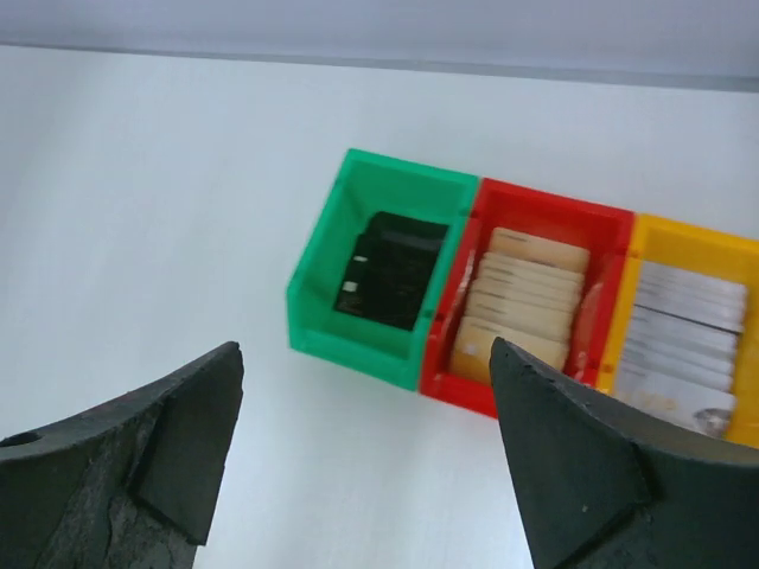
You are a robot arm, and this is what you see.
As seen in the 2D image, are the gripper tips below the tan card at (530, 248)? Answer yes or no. Yes.
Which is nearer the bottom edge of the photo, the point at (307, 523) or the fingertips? The point at (307, 523).
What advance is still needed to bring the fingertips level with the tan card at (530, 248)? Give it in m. 0.216 m.
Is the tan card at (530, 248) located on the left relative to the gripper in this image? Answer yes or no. No.
